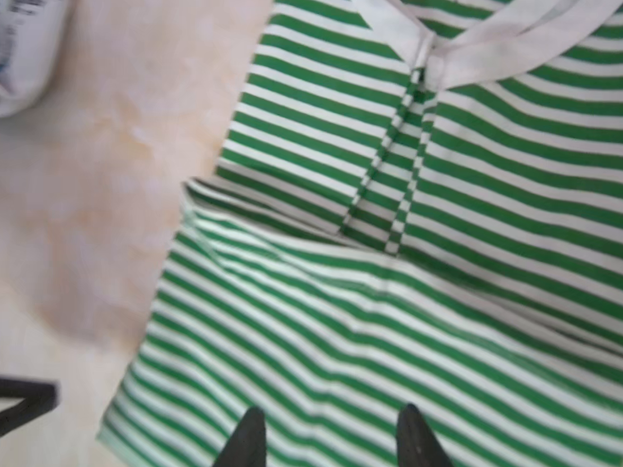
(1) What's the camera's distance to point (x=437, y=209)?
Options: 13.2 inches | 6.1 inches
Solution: 6.1 inches
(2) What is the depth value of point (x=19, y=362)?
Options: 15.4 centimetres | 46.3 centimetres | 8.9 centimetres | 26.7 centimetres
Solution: 26.7 centimetres
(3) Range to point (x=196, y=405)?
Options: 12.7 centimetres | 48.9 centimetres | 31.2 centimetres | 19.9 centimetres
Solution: 19.9 centimetres
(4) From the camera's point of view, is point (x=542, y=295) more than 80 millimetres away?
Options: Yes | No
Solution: Yes
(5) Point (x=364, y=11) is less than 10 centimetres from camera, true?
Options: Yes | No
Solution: No
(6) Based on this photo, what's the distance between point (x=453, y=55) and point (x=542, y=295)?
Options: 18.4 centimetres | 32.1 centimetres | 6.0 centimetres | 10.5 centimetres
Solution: 10.5 centimetres
